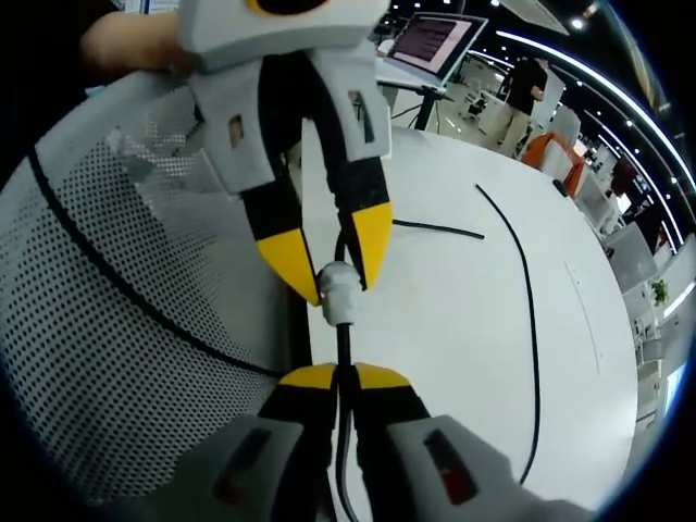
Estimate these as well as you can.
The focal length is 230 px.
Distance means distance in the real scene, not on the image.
the spot at column 339, row 90–the spot at column 396, row 82 distance ... 42 centimetres.
the spot at column 511, row 324–the spot at column 521, row 264 distance ... 13 centimetres.
the spot at column 303, row 160–the spot at column 450, row 126 distance ... 363 centimetres.
larger camera distance the spot at column 396, row 82 or the spot at column 339, row 90 ... The spot at column 396, row 82.
